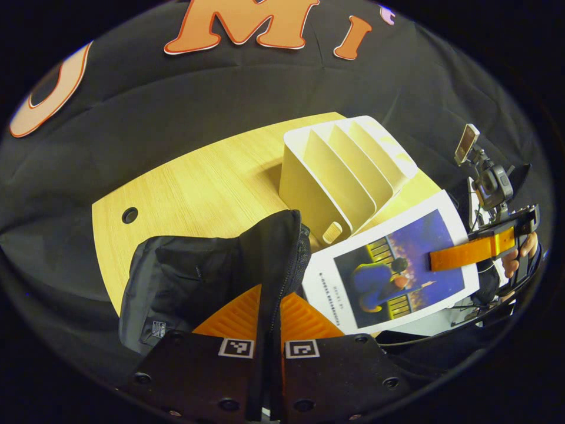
Along the camera's viewing axis, the wooden table at (186,188) is 46.3 cm out.
For the black schoolbag at (198,277) versus the white bookshelf at (345,176), closer to the camera is the black schoolbag.
The direct distance between the wooden table at (186,188) and the point at (361,86) works out to 86.3 cm.
Of the point at (142,134) and the point at (361,86), the shallower in depth is the point at (142,134).
